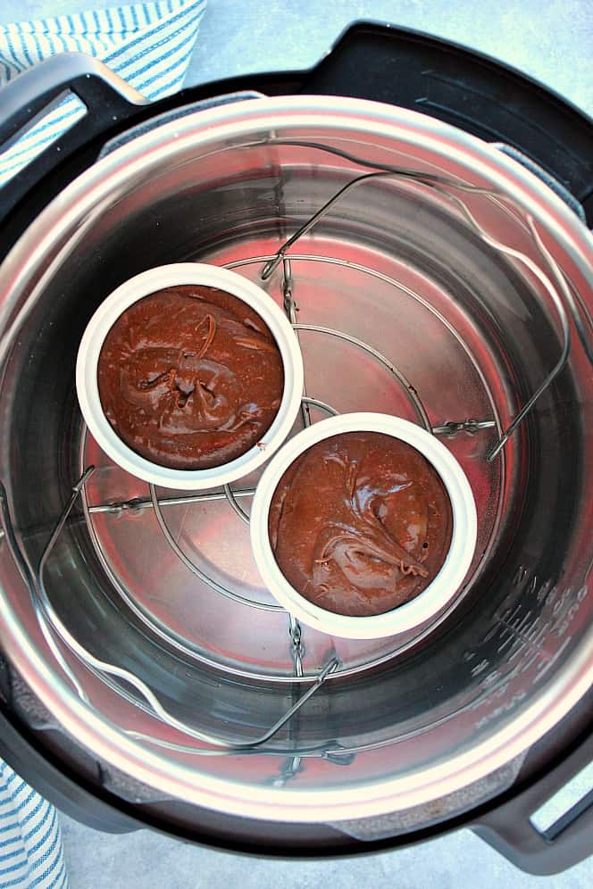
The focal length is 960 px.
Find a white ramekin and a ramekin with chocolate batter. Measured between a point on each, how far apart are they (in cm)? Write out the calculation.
White ramekin: pixel (432, 590), depth: about 38.3 cm
Ramekin with chocolate batter: pixel (363, 526), depth: about 38.4 cm
Offset in the image plane: about 3.7 cm
Depth offset = 38.4 - 38.3 = 0.1 cm
Distance = sqrt(offset in the image plane^2 + depth offset^2) = sqrt(3.7^2 + 0.1^2) = 3.7 cm
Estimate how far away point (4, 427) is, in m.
0.373
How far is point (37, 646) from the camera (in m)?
0.351
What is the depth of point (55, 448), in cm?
40.6
